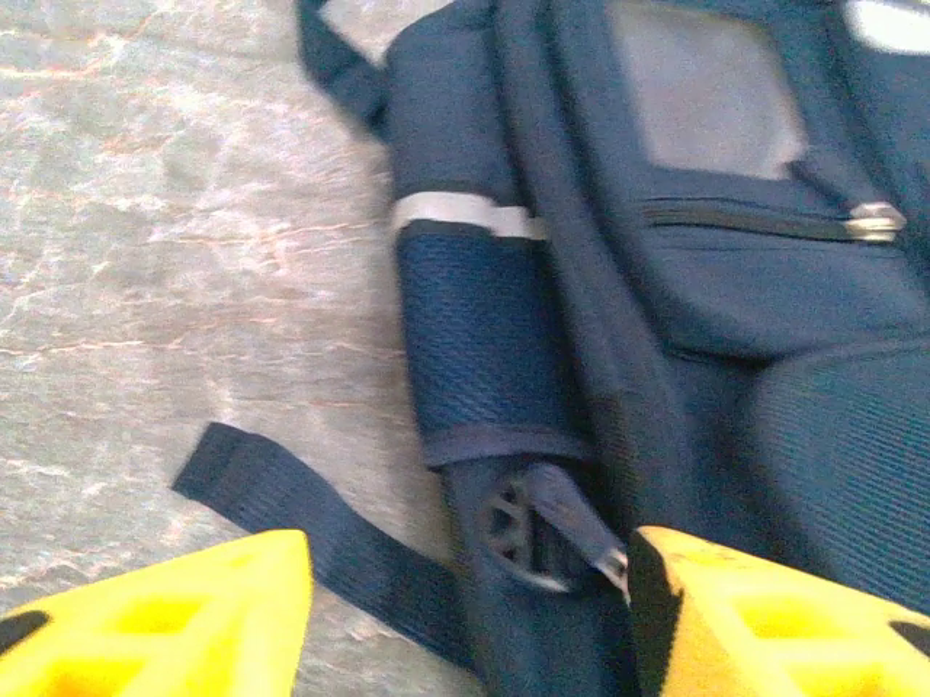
On the wrist camera, does the arm need to shift up or down to be pointed dead at the backpack at pixel (x=727, y=291)? Answer in a sentence. In my own camera frame, to point at the backpack at pixel (x=727, y=291) I have to go up.
How far ahead, along the approach direction, is the backpack at pixel (x=727, y=291) from the gripper fingers? Answer in a sentence. Projected onto the approach axis, the distance from the fingertips to the backpack at pixel (x=727, y=291) comes to 0.091 m.
Operator check: the backpack at pixel (x=727, y=291) left or right of TCP? Answer in a sentence. To center on the backpack at pixel (x=727, y=291), the arm must translate right.
